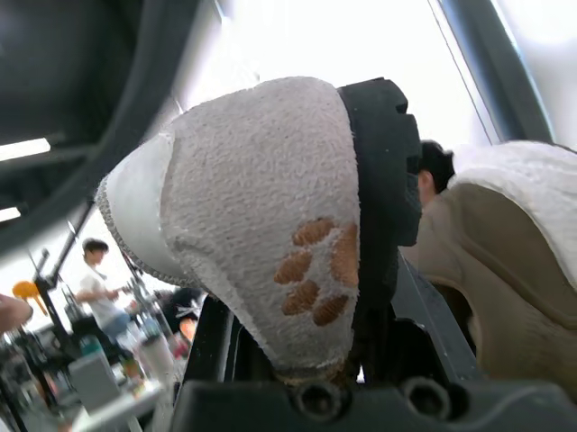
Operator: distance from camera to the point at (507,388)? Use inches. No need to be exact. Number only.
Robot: 2
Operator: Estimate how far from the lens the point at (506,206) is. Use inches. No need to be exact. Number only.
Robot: 7
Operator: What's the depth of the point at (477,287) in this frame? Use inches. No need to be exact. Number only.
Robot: 6
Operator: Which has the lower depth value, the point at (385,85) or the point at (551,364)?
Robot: point at (385,85)
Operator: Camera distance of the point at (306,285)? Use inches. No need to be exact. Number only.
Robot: 2
